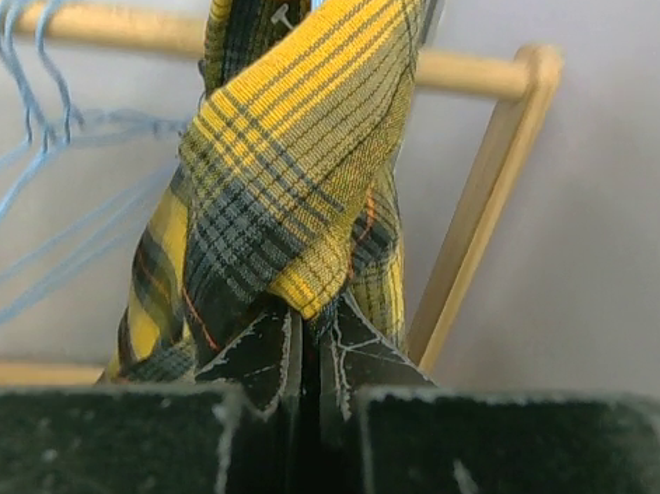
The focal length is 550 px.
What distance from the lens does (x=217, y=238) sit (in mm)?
100

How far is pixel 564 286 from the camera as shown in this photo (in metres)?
0.425

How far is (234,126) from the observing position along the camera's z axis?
9.3 centimetres

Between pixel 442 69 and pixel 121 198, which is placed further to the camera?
pixel 121 198

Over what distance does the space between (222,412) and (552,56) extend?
407mm

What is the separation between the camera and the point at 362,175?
103 millimetres

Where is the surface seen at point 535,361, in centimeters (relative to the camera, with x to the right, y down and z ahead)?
(17.5, 9.7, 47.0)

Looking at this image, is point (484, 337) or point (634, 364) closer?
point (634, 364)

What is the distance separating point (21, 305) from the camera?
681 mm

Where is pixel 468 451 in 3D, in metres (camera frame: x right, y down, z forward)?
(0.008, 0.012, 0.033)

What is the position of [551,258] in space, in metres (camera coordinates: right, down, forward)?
(0.176, 0.009, 0.436)

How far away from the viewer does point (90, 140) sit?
21.91 inches

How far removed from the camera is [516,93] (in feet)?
1.268

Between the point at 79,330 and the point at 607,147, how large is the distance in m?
0.687

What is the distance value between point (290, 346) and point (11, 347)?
2.570ft

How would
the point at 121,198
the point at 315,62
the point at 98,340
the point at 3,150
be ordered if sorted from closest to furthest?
the point at 315,62
the point at 3,150
the point at 121,198
the point at 98,340

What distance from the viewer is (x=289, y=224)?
0.323ft

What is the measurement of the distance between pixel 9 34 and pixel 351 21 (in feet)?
0.993

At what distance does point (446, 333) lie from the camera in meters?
0.583

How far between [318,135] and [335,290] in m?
0.031

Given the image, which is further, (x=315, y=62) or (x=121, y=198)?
(x=121, y=198)

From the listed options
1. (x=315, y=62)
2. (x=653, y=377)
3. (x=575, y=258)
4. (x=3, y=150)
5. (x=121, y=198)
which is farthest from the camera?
(x=121, y=198)

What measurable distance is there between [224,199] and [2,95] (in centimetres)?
51.6
